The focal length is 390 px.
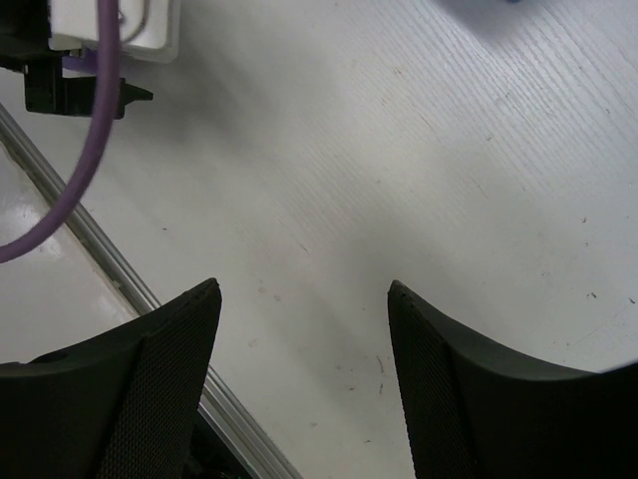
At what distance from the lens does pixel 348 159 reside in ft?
0.965

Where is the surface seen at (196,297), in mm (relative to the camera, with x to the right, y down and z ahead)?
(-39, 17, 123)

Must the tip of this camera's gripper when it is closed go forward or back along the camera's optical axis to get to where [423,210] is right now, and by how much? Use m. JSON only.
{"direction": "forward", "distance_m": 0.135}

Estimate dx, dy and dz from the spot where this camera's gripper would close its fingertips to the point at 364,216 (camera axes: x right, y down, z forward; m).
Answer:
(0.041, -0.039, 0.150)

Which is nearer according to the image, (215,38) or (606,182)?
(606,182)

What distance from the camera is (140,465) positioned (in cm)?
8.5

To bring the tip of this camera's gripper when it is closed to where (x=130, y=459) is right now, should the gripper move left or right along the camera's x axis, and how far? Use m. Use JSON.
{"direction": "left", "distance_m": 0.033}

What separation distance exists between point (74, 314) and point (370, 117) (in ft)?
1.219

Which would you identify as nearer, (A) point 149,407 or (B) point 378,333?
(A) point 149,407

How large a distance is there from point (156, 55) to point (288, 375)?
0.899 feet

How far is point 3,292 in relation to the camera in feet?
1.468

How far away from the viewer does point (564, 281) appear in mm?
266

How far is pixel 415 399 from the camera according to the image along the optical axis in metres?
0.106

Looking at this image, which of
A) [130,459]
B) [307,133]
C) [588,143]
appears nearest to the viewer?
[130,459]

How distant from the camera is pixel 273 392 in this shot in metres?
0.361

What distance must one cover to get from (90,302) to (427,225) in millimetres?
351

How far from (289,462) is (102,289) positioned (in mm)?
255

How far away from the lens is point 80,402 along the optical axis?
0.063 metres

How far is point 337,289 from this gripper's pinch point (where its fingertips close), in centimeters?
17.2

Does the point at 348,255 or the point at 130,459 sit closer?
the point at 130,459

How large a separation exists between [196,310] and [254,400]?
281 millimetres

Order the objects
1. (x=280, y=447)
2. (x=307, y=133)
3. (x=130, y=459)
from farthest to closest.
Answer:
(x=280, y=447) → (x=307, y=133) → (x=130, y=459)

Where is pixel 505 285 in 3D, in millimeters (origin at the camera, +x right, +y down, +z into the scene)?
(134, 29, 278)

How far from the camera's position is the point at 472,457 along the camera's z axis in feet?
0.232

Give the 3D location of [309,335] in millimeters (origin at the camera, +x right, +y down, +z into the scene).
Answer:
(-8, 78, 337)

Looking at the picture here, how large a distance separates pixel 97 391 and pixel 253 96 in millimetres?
279

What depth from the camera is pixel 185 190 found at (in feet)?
1.129
